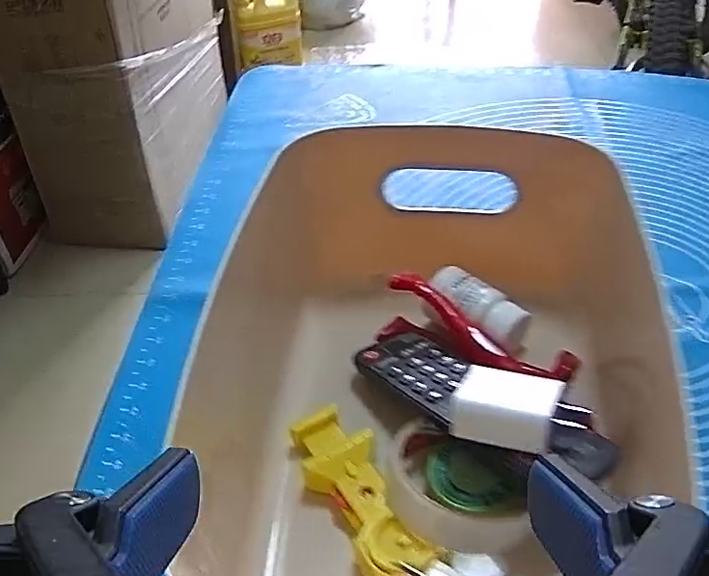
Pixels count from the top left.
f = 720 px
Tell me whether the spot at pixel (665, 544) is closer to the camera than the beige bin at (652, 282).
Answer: yes
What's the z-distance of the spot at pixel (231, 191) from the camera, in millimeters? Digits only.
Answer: 572
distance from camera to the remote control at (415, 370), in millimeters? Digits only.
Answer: 391
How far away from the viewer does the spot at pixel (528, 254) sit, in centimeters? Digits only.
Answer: 44.5
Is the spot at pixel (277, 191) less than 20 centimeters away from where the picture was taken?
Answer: no
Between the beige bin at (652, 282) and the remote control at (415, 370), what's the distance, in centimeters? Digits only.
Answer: 13.9
